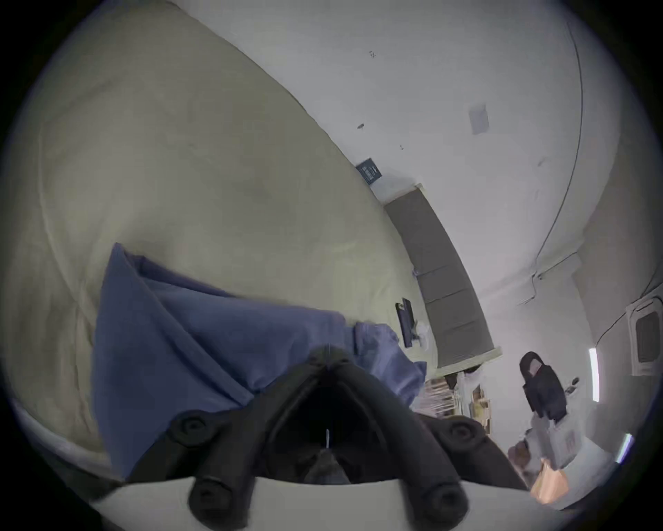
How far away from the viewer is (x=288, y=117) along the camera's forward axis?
475 millimetres

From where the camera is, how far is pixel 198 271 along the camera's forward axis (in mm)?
131

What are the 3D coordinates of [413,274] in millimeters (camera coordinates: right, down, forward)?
(415, 42, 950)

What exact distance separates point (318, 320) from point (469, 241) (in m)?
2.50

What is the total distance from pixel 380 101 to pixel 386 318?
1.08 metres

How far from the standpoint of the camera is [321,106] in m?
0.80

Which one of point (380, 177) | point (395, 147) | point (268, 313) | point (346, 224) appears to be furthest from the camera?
point (380, 177)

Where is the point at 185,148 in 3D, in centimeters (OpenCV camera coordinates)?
(-15.4, -12.4, 14.5)

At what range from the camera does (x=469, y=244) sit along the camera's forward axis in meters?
2.10

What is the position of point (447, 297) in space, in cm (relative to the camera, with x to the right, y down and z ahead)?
(57.2, 15.2, 85.9)

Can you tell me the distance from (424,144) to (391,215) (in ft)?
1.79

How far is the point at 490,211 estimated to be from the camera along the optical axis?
158.8cm

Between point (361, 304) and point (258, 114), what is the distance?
443mm

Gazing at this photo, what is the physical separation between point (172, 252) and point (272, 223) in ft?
0.44

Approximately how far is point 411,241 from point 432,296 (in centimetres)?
35.7

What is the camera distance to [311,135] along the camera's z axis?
0.59m

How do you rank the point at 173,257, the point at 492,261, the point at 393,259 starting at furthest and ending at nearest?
the point at 492,261
the point at 393,259
the point at 173,257

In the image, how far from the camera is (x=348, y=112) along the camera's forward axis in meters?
0.85

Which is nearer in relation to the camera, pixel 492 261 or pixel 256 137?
pixel 256 137

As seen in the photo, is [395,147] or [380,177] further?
[380,177]

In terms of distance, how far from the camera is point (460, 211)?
158.5 centimetres

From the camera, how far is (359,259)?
0.45m

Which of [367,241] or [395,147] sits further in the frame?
[395,147]
